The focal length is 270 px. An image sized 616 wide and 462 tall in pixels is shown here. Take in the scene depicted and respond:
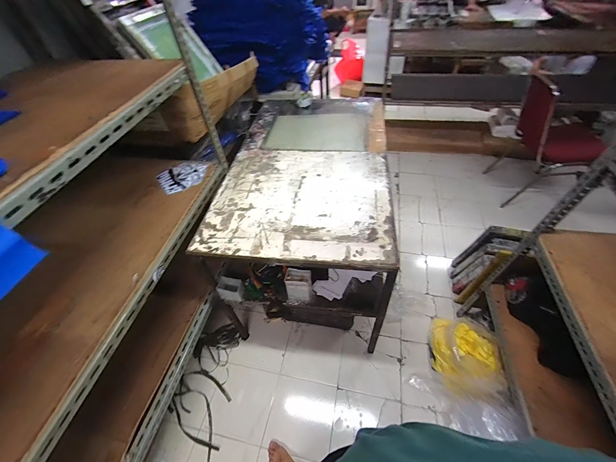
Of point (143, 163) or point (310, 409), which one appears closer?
point (143, 163)

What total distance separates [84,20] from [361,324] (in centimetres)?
192.3

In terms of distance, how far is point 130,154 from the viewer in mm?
1163

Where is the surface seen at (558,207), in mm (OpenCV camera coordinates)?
(832, -78, 894)

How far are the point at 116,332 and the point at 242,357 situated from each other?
87.3 centimetres

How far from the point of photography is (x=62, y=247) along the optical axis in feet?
3.06

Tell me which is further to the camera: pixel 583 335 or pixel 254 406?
pixel 254 406

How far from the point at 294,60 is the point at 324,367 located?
193.2 centimetres

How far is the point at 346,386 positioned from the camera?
138.3cm

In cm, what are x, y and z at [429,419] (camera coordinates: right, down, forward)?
(56.8, 88.1, 126.0)

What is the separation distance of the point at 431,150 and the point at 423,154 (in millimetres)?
114

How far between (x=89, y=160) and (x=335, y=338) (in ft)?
4.45

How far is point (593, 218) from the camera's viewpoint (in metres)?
2.01

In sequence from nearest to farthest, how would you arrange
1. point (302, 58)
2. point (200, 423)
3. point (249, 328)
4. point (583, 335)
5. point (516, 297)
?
point (583, 335) → point (516, 297) → point (200, 423) → point (249, 328) → point (302, 58)

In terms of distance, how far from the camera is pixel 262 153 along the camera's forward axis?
132.5cm

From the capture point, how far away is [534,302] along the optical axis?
3.540ft

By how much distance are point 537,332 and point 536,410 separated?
277mm

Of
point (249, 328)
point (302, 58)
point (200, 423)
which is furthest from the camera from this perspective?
point (302, 58)

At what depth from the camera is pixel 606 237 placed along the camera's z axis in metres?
0.93

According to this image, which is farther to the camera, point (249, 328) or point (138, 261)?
point (249, 328)

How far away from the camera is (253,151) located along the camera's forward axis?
1.35 metres

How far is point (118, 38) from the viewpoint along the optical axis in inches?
42.19

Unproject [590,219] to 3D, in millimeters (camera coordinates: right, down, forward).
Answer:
(2136, -89, 2038)
